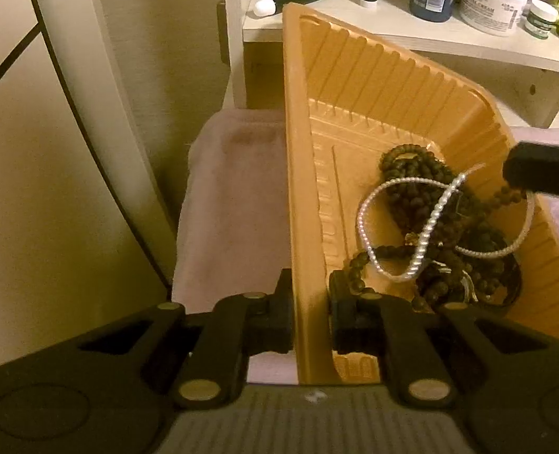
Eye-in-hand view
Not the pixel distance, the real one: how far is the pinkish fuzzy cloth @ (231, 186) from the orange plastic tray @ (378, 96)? 0.140 metres
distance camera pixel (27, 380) 0.060 metres
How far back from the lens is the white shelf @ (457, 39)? 0.284 metres
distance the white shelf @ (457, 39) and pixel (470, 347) 0.308 metres
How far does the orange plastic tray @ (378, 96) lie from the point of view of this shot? 0.292 metres
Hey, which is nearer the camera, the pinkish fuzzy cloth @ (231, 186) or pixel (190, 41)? The pinkish fuzzy cloth @ (231, 186)
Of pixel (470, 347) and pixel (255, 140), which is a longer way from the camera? Pixel (255, 140)
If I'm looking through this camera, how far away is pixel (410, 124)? 0.312 metres
